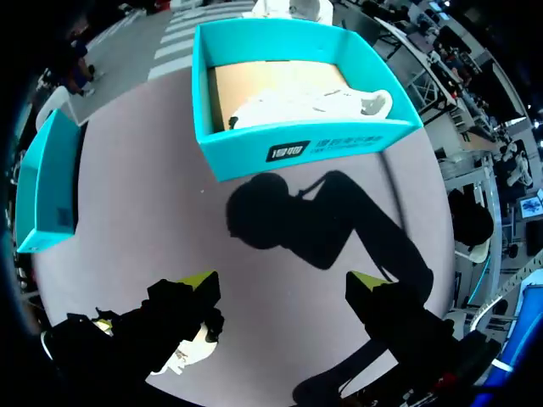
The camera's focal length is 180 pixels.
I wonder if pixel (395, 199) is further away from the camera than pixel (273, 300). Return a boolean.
True
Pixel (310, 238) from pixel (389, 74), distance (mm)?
Approximately 384 mm.
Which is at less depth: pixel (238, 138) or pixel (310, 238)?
Pixel (238, 138).
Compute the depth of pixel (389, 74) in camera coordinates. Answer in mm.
Approximately 245 mm.
